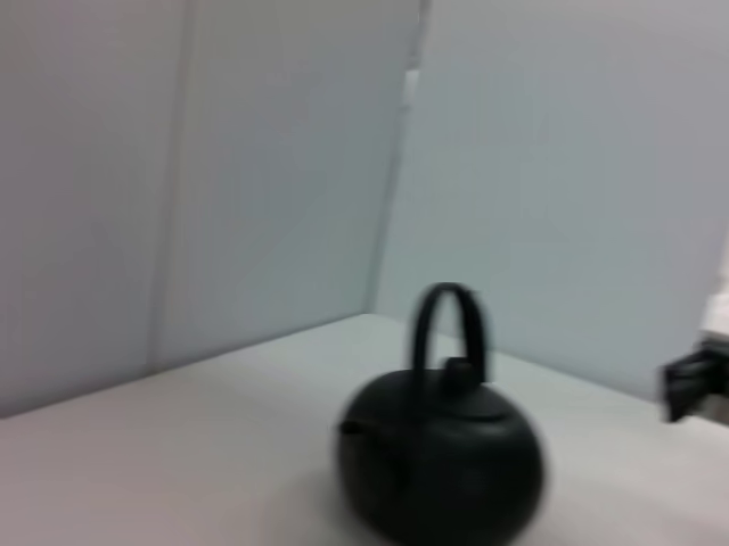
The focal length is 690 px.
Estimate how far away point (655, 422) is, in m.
0.722
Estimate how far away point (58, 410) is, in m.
0.507
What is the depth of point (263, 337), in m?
0.742
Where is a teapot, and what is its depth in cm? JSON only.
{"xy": [437, 473], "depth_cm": 38.2}
